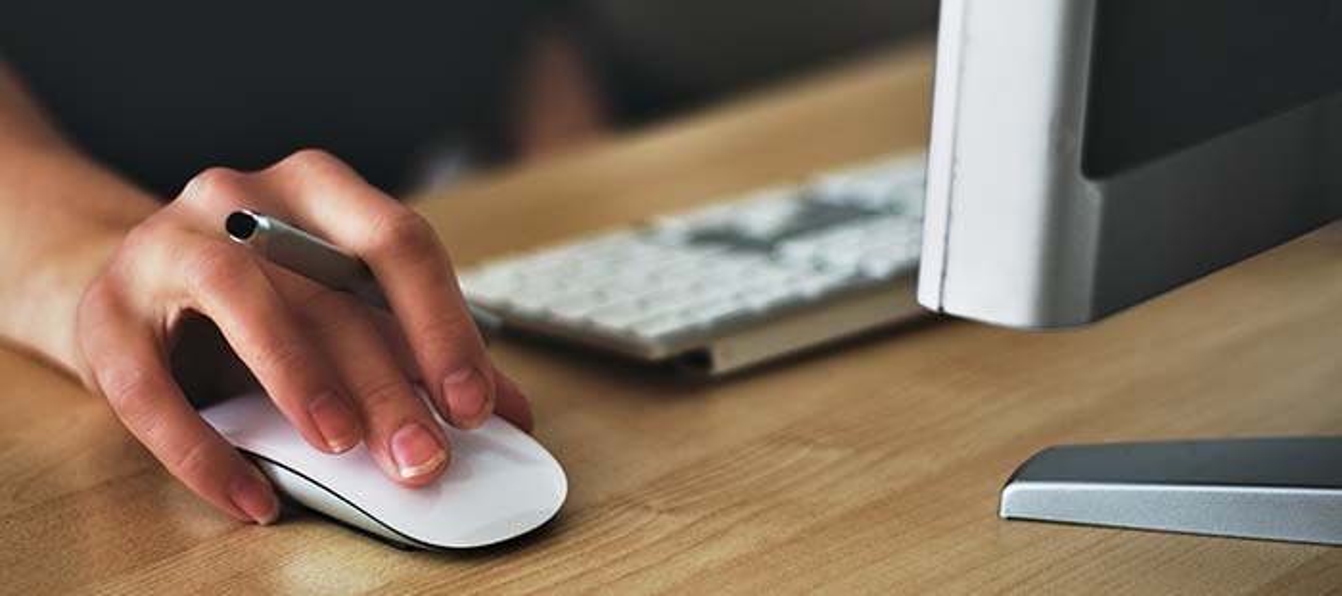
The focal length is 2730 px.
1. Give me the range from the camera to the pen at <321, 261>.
about 81.5cm
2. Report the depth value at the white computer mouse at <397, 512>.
about 78.1cm
